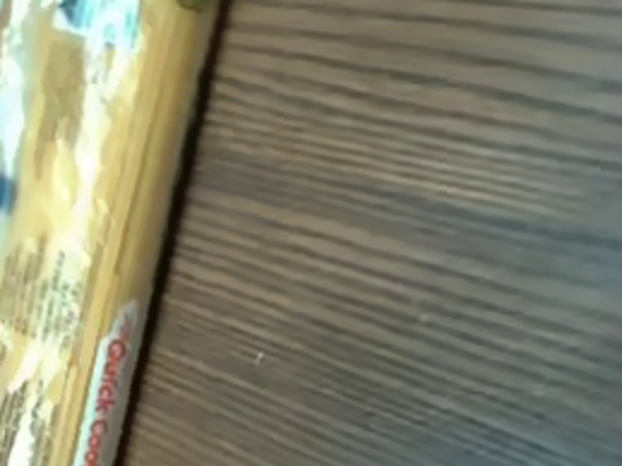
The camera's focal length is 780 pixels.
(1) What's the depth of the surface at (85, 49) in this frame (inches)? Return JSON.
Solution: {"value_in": 6.8}
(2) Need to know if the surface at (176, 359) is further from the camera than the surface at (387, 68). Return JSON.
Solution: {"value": true}
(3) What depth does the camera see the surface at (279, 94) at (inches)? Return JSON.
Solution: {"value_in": 7.1}
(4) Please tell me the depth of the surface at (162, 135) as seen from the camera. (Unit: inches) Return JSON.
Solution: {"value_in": 7.0}
